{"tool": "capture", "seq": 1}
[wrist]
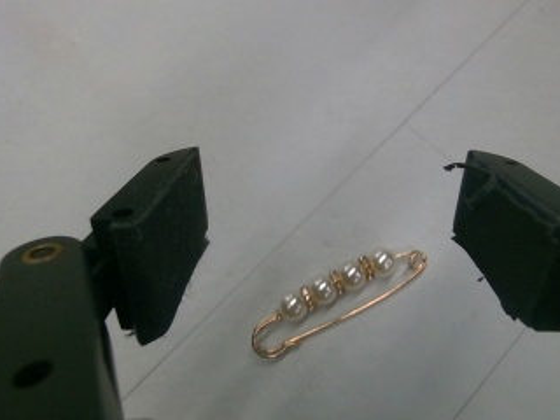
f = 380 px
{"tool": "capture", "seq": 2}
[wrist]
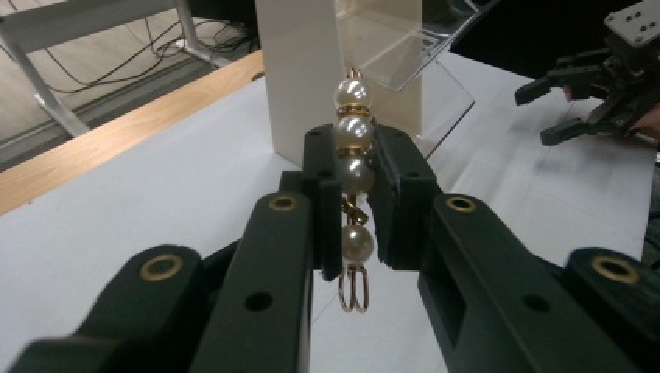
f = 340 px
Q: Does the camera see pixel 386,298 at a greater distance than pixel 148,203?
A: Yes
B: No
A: B
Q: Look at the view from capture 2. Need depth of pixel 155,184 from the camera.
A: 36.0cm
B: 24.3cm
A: A
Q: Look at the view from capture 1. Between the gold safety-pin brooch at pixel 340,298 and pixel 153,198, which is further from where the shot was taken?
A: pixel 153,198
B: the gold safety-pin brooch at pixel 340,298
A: B
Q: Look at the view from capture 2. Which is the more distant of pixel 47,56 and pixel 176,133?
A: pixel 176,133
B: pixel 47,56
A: B
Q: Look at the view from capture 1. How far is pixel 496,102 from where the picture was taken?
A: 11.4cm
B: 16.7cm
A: B
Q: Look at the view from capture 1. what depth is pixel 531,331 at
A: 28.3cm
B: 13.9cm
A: B
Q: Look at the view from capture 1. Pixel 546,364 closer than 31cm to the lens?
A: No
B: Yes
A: B
